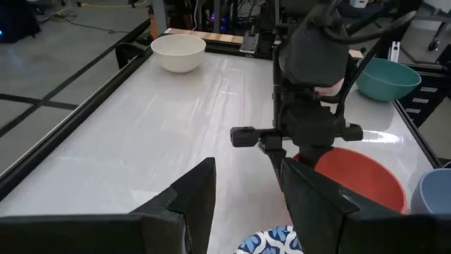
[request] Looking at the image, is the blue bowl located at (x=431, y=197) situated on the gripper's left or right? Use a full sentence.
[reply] In this image, the blue bowl located at (x=431, y=197) sits on the gripper's right.
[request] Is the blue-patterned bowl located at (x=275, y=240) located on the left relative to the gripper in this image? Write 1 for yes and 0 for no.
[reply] 0
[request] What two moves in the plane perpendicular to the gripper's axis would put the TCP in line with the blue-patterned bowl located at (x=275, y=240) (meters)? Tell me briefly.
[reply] Go 0.042m right and 0.149m down.
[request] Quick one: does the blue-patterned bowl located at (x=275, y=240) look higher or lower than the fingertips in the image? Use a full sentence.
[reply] The blue-patterned bowl located at (x=275, y=240) is lower in the image.
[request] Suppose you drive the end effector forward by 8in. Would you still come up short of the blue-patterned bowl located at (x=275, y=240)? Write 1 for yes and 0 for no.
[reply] 0
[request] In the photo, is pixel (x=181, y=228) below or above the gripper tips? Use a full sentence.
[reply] In the photo, pixel (x=181, y=228) is below the gripper tips.
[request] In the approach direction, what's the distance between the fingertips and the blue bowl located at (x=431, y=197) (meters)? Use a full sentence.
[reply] The forward distance from the fingertips along the gripper's pointing direction to the blue bowl located at (x=431, y=197) is 0.198m.
